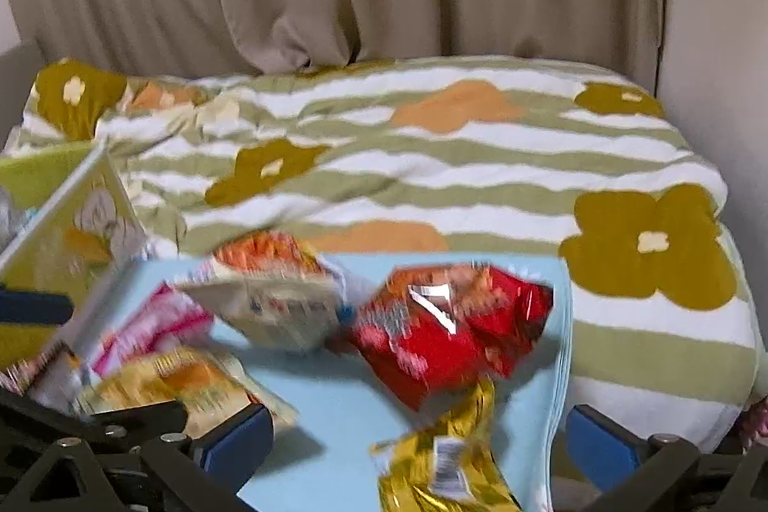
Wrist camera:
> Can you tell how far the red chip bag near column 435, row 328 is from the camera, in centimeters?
about 24.7cm
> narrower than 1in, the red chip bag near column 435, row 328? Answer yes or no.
no
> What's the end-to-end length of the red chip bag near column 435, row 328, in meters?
about 0.114m
